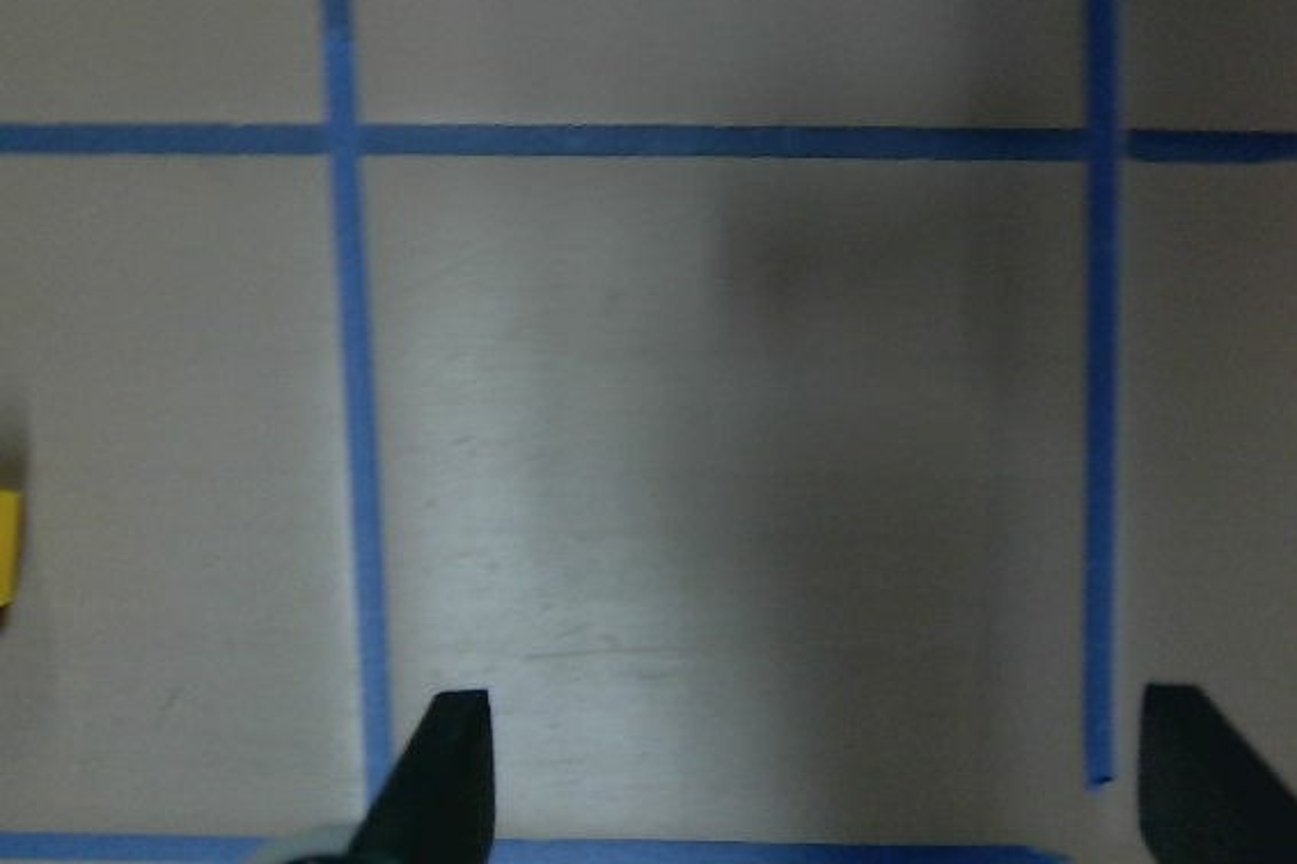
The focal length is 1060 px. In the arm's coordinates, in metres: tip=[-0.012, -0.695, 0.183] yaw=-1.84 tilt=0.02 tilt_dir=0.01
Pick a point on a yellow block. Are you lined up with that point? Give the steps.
Yellow block: at (8, 496)
Going straight down, the gripper lands at: (780, 440)
Offset right in the image ≈ -0.252 m
Offset up in the image ≈ -0.013 m
Image right, in the arm's axes = (cos(yaw), sin(yaw)) = (cos(-1.84), sin(-1.84)) = (-0.266, -0.964)
Image up, in the arm's axes = (-sin(yaw), cos(yaw)) = (0.964, -0.266)
Move = offset right × image right + offset up × image up = -0.252 × (-0.266, -0.964) + (-0.013) × (0.964, -0.266) = (0.055, 0.246) m
Target = tip + move = (-0.012, -0.695) + (0.055, 0.246) = (0.043, -0.449) m
Distance to move = √(0.055² + 0.246²) = 0.252 m
Lined up (within 0.02 m)? 0.252 ≥ 0.02, so no
